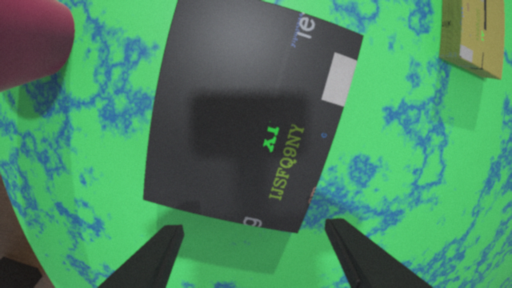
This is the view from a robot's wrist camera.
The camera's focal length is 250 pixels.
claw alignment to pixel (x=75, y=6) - Left 13.2 cm / up 12.5 cm
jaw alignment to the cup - Left 12.6 cm / up 9.3 cm
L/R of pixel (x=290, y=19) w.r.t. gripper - Right
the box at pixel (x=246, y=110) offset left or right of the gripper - Left 0.3 cm
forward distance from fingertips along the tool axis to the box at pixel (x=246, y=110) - 4.4 cm
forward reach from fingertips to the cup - 2.3 cm
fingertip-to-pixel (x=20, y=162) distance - 23.7 cm
